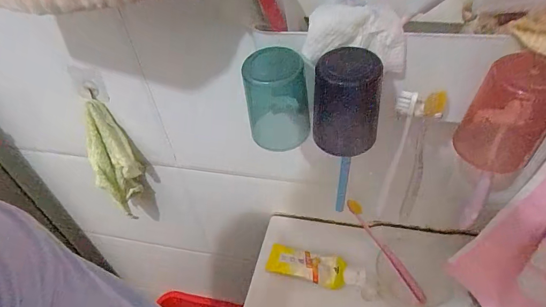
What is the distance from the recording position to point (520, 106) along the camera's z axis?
0.959ft

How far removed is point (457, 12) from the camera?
0.972ft

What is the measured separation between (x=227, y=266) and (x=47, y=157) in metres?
0.48

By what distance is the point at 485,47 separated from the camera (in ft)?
0.93

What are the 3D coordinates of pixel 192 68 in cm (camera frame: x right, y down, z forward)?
(-11.4, -11.9, 46.2)

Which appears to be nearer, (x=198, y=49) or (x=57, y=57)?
(x=198, y=49)

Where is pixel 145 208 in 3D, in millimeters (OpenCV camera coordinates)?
(-286, 124, 739)

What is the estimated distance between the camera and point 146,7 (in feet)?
1.30

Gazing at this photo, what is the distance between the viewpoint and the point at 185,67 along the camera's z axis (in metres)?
0.47

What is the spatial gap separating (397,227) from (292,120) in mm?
336

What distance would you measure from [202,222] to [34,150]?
37.6 cm

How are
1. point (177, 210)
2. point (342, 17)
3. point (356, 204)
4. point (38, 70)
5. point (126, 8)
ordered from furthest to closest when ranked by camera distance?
point (177, 210) > point (38, 70) > point (356, 204) > point (126, 8) > point (342, 17)

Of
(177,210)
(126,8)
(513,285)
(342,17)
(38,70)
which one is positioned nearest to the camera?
(342,17)

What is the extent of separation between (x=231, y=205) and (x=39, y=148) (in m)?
0.41

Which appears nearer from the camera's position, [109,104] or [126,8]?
[126,8]

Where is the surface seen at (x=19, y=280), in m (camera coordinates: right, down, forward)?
(-0.142, 0.071, 0.185)

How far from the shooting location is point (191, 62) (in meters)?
0.45

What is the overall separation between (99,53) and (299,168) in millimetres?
350

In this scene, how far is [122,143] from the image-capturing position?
0.56 metres

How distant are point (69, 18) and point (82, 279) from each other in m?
0.38

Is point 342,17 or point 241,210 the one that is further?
point 241,210

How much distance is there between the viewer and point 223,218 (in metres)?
0.73

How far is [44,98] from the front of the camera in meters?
0.58
